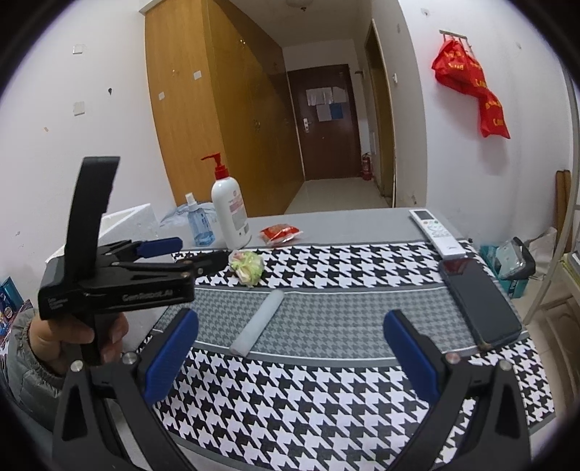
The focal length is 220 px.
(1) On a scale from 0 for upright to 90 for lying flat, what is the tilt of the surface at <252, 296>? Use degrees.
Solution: 90
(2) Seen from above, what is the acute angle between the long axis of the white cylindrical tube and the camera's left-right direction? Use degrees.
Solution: 64
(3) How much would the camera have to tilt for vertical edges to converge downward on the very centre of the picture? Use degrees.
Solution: 63
